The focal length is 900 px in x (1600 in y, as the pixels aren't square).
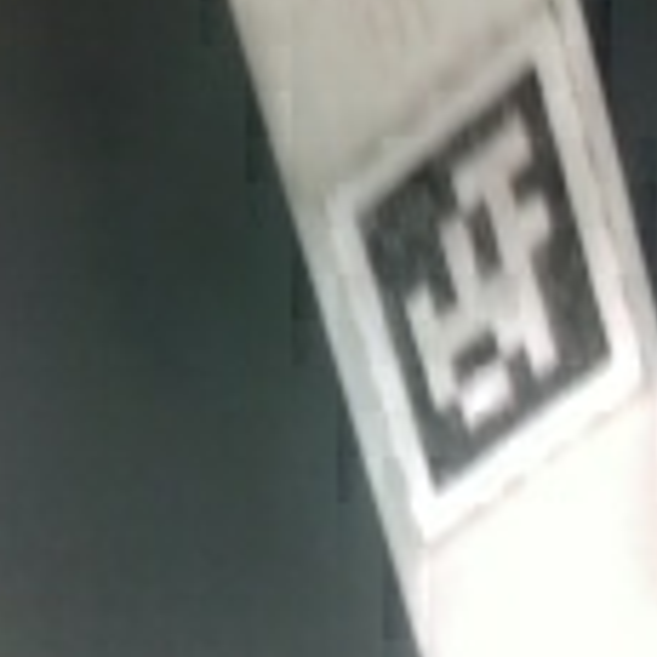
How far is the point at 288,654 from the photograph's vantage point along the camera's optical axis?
134 mm

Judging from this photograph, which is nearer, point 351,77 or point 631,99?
point 351,77

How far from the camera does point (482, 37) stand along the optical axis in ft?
0.285

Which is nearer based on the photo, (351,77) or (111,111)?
(351,77)

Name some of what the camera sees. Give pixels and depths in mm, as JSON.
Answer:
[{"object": "leg", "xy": [465, 225], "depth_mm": 89}]

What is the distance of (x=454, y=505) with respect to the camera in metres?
0.093

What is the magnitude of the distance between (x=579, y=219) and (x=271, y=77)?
0.031 meters

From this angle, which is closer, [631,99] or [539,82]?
[539,82]

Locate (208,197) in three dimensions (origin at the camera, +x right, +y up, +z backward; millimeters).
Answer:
(-17, 10, -123)

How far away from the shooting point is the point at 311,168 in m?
0.089

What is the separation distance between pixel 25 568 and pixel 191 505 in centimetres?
2.6

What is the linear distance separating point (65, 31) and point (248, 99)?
0.083ft

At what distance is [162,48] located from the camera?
0.120m

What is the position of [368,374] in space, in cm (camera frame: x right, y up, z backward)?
(0.4, -0.3, -9.2)

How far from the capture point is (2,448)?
0.129m

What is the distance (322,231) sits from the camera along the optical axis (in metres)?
0.090

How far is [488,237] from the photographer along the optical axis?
89 millimetres

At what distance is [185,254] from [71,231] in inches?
0.64
